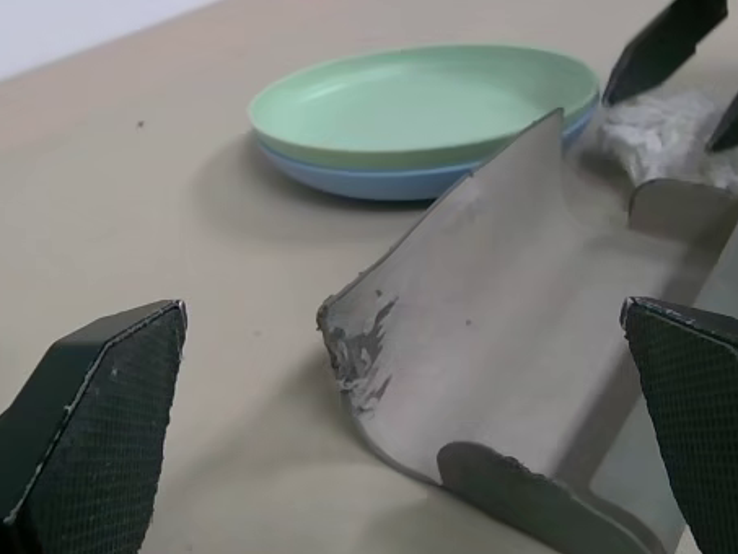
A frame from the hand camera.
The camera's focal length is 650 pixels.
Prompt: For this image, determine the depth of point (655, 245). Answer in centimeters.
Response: 23.2 centimeters

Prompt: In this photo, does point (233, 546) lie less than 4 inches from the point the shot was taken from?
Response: no

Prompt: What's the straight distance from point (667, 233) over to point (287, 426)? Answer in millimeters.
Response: 150 millimeters

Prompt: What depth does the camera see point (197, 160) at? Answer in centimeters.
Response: 36.9 centimeters

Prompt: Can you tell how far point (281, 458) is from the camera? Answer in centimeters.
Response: 17.7 centimeters

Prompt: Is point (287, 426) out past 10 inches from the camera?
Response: no

